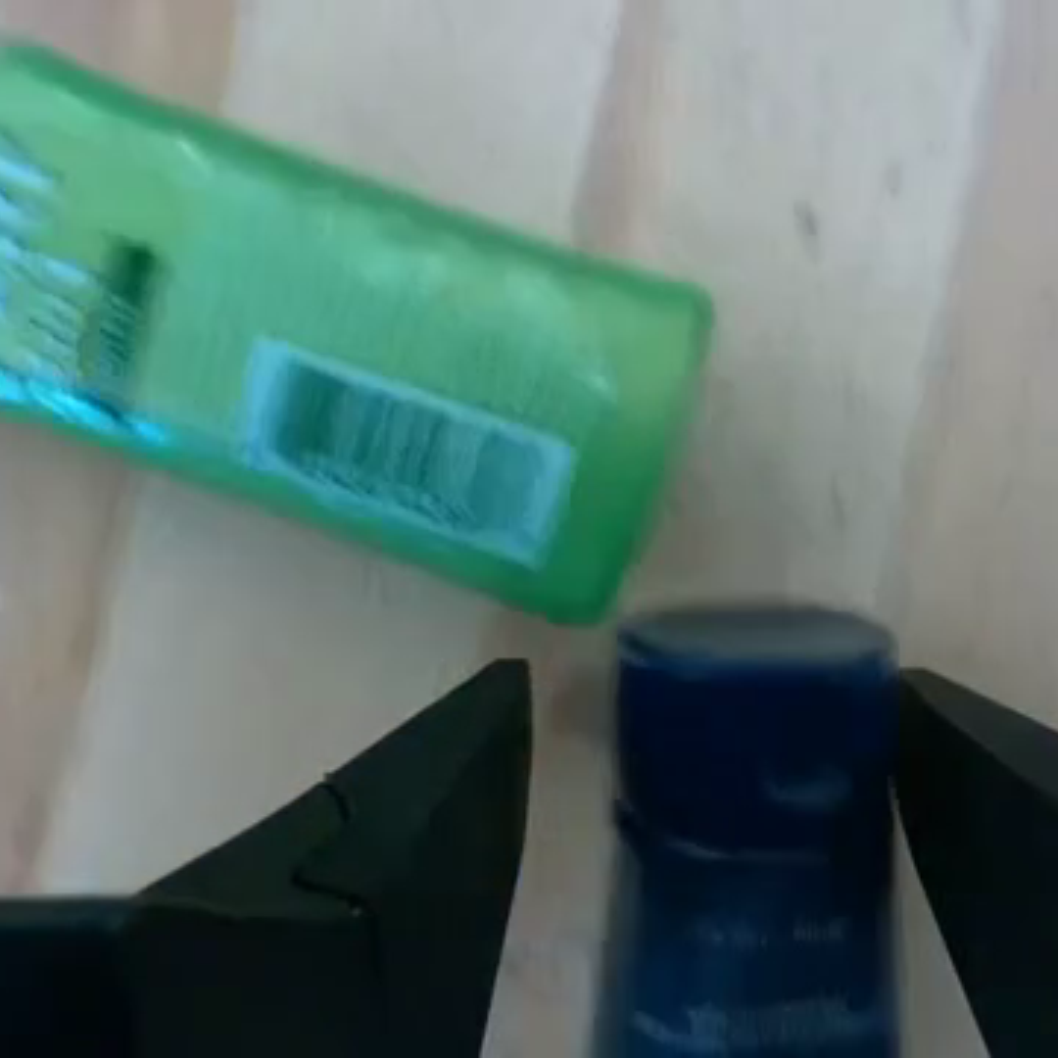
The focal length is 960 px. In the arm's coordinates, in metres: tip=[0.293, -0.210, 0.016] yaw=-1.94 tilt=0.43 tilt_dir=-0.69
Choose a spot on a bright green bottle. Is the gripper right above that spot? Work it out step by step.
Bright green bottle: pixel (130, 277)
Spot straight below the gripper: (713, 703)
Offset right in the picture ≈ -0.060 m
Offset up in the picture ≈ 0.043 m
Picture right, in the arm's axes = (cos(yaw), sin(yaw)) = (cos(-1.94), sin(-1.94)) = (-0.361, -0.933)
Picture up, in the arm's axes = (-sin(yaw), cos(yaw)) = (0.933, -0.361)
Move = offset right × picture right + offset up × picture up = -0.060 × (-0.361, -0.933) + 0.043 × (0.933, -0.361) = (0.062, 0.040) m
New position = tip + move = (0.293, -0.210) + (0.062, 0.040) = (0.355, -0.170) m
Distance to move = √(0.062² + 0.040²) = 0.074 m
Lined up (within 0.02 m)? 0.074 ≥ 0.02, so no
